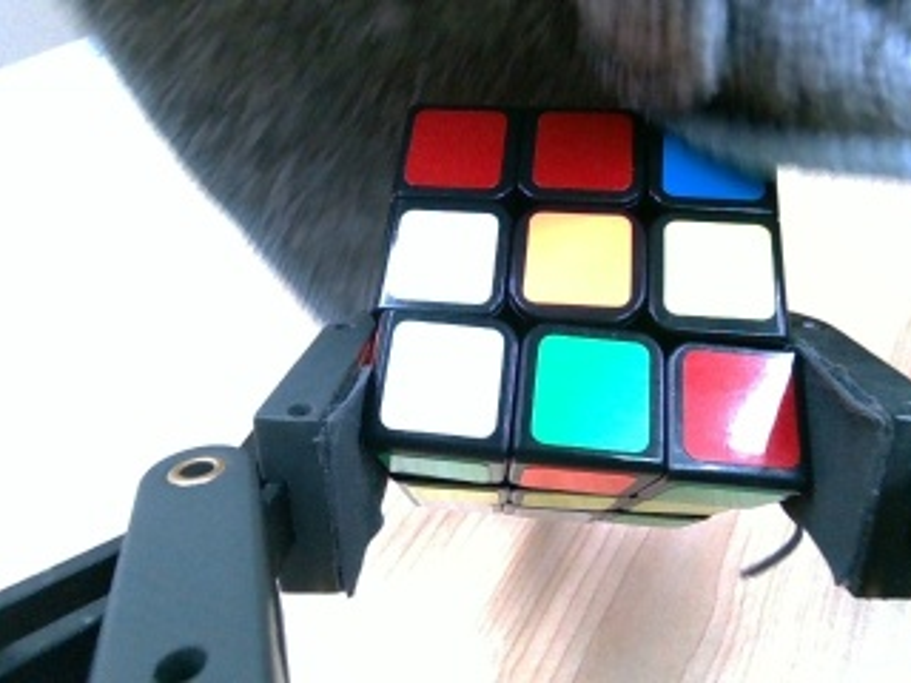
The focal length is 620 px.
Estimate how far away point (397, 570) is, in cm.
16.3
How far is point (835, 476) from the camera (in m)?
0.078
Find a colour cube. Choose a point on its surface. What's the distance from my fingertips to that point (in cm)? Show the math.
Where the fingertips would meet: at (561, 382), depth ~ 11.4 cm
Colour cube: at (587, 391), depth ~ 8.4 cm
Forward = object depth - fingertip depth = 8.4 - 11.4 = -3.0 cm
Right of the fingertips ~ 0.1 cm
Down from the fingertips ~ -0.1 cm
Total distance = sqrt(forward**2 + right**2 + down**2) = sqrt((-3.0)**2 + 0.1**2 + (-0.1)**2) = 3.0 cm
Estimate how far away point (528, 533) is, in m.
0.169
